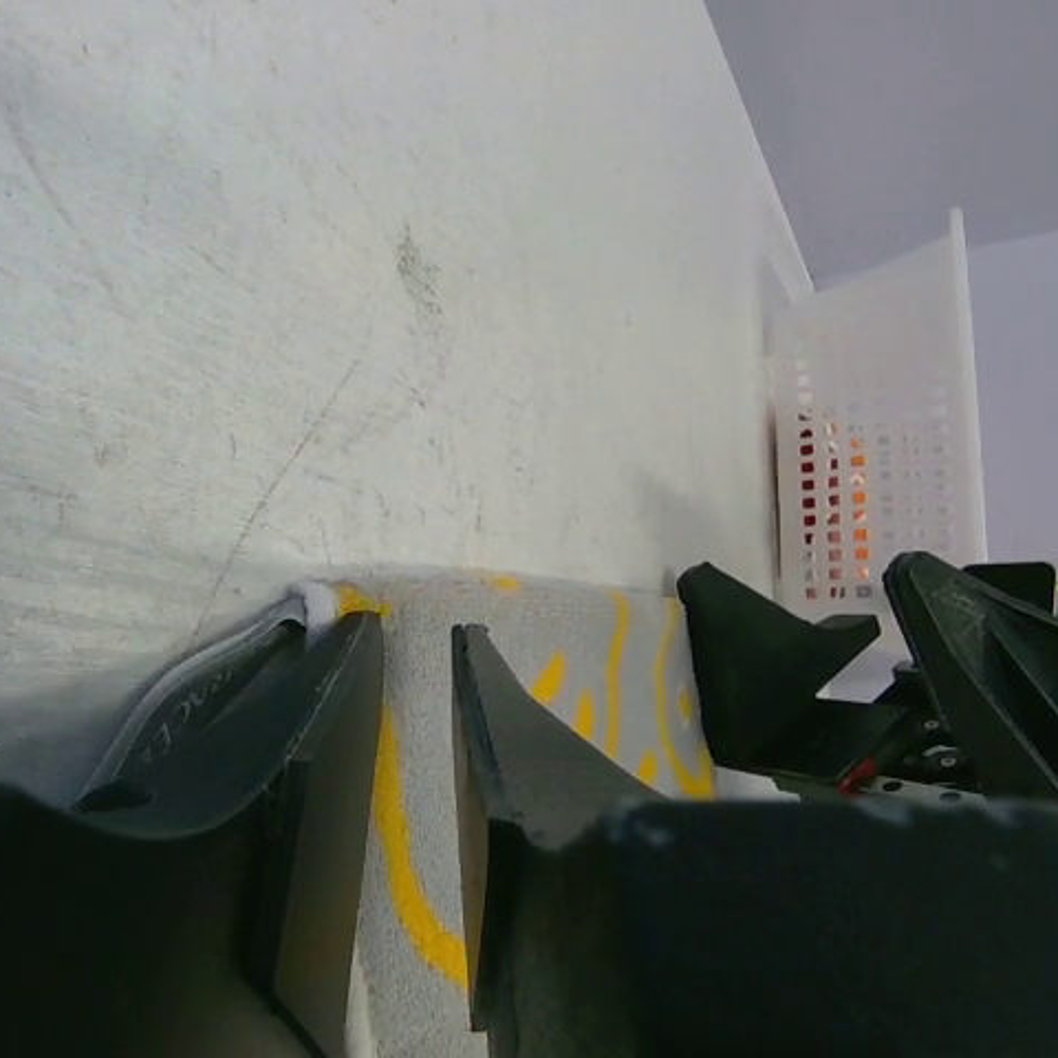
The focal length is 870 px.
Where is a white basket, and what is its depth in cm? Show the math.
Pixel: (869, 353)
Edge pixels: (777, 435), (977, 424)
Size in the image = sqrt((977 - 777)^2 + (435 - 424)^2) = 200 px
True size: about 10.8 cm
Distance from the camera = focal length * true size / size in the image = 870 * 10.8 / 200 = 47.0 cm
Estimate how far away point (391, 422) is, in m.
0.173
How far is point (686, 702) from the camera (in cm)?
32.5
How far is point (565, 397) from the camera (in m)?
0.252
